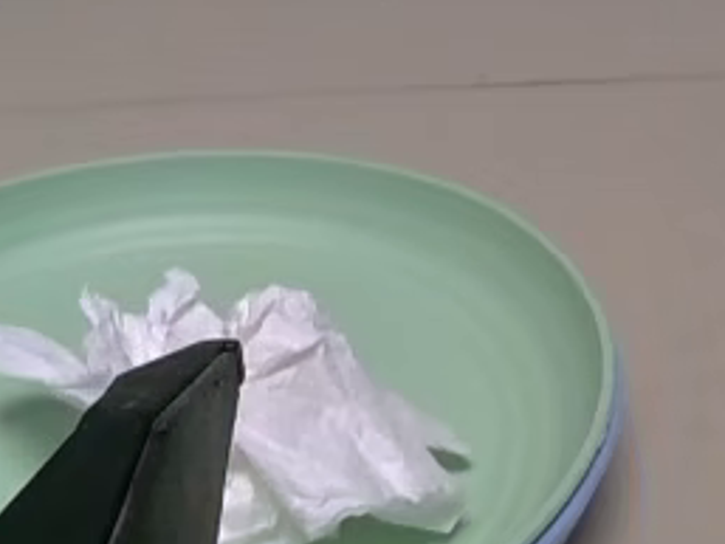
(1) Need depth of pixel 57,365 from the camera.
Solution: 21.6 cm
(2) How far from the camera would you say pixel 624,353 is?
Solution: 26.4 cm
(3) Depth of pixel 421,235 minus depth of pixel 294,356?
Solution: 7.3 cm
